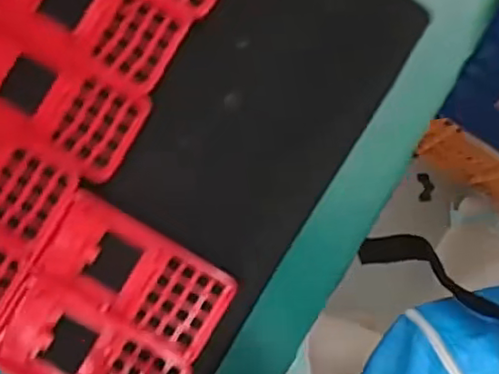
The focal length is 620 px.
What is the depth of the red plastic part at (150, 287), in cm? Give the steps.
Opposite edges: (58, 223), (220, 321)
Real span ~ 12.5 cm
Span in the image = sqrt((220 - 58)**2 + (321 - 223)**2) = 189 px
Distance = focal length * real span / span in the image = 620 * 12.5 / 189 = 41.0 cm
